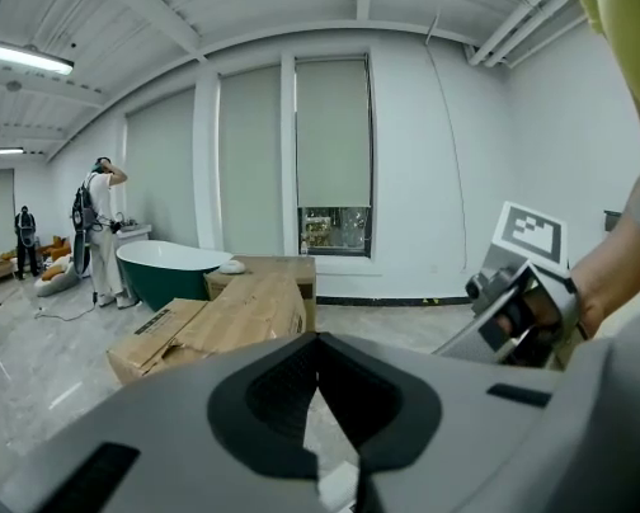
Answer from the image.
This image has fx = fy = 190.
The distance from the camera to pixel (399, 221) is one hundred sixty-six centimetres.
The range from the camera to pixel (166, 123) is one hundred sixty-two centimetres.
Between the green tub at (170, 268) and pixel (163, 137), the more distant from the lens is pixel (163, 137).
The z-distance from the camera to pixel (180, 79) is one hundred thirty-four centimetres.
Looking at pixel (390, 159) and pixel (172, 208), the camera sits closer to pixel (390, 159).
